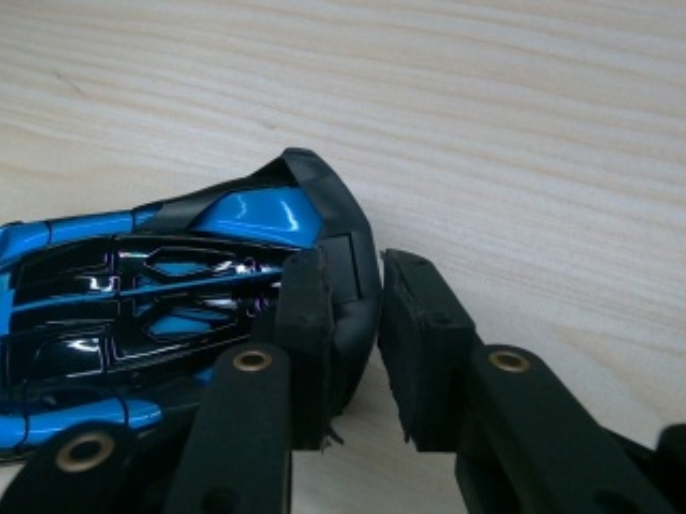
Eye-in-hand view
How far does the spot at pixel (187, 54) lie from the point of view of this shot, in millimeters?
Approx. 187 mm.

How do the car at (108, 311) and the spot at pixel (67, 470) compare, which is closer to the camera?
The spot at pixel (67, 470).

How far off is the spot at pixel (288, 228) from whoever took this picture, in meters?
Approx. 0.103 m.

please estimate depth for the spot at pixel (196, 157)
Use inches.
Approx. 6.5 in.

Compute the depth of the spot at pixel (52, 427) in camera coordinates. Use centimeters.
Approx. 8.7 cm.

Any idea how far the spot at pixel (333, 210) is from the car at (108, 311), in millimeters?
Approx. 51 mm.

